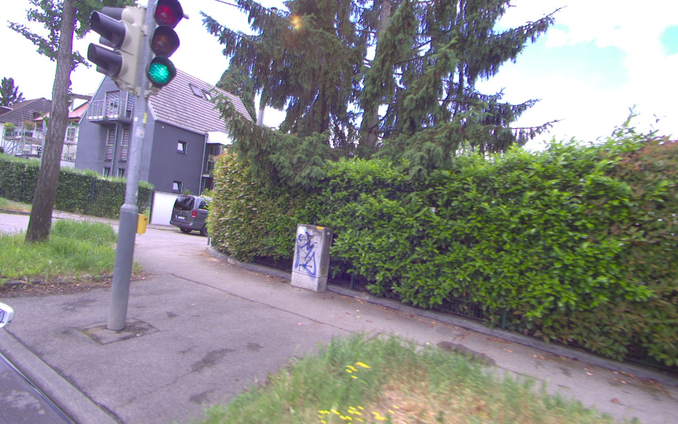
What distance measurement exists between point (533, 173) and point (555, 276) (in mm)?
1357

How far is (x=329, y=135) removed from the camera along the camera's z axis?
6661 millimetres

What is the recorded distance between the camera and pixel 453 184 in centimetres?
528

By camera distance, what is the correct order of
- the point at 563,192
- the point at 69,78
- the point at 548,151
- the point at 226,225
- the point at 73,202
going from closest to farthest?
1. the point at 563,192
2. the point at 548,151
3. the point at 69,78
4. the point at 226,225
5. the point at 73,202

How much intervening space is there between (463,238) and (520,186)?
1035mm

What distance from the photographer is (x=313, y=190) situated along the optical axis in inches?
266

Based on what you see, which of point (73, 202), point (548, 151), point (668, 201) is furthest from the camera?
point (73, 202)

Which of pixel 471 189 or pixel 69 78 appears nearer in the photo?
pixel 471 189

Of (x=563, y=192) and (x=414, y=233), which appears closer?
(x=563, y=192)

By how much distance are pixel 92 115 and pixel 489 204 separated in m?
29.9

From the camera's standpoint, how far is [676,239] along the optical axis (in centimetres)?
387

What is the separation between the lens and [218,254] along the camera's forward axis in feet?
27.6

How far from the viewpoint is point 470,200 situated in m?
5.26

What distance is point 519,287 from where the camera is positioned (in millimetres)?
4730

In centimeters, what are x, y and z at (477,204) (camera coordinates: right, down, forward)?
(201, -25, 511)

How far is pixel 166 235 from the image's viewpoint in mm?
14642

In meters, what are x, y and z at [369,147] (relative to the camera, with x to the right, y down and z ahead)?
(0.63, -1.55, 7.56)

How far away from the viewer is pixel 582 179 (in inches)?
180

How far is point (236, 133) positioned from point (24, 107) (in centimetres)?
5652

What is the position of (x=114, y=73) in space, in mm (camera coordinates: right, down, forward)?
(-2142, -1345, 3296)

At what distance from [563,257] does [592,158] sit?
1.40 meters

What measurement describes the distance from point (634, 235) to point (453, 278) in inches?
86.7

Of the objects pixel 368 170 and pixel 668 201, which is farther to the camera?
pixel 368 170
